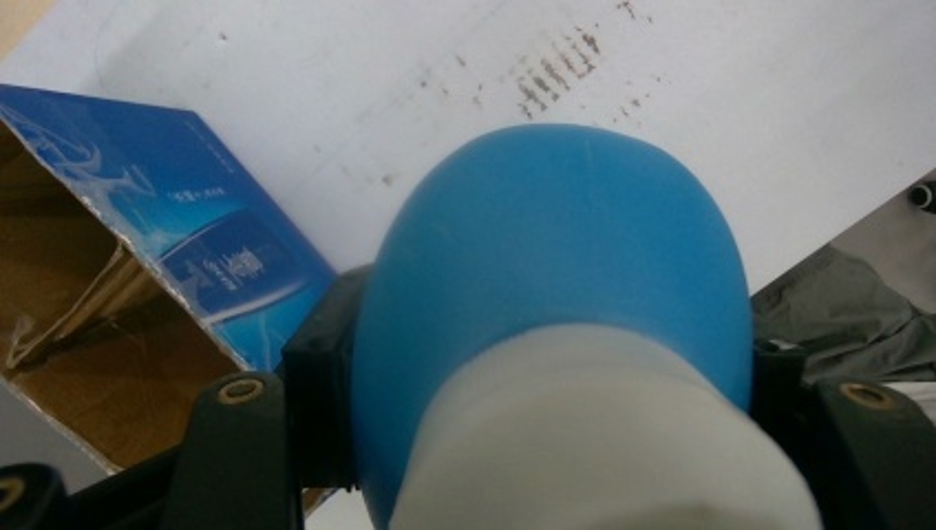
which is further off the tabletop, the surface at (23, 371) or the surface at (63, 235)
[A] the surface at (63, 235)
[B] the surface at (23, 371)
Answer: B
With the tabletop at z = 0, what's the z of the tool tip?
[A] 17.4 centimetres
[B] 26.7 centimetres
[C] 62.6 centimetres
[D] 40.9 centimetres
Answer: B
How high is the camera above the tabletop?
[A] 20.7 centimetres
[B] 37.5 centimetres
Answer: B
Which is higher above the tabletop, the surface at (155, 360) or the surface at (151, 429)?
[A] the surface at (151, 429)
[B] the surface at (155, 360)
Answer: A
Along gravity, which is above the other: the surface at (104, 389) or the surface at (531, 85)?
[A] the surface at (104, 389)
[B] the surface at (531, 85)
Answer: A
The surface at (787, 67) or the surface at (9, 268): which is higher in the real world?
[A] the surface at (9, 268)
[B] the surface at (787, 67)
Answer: A
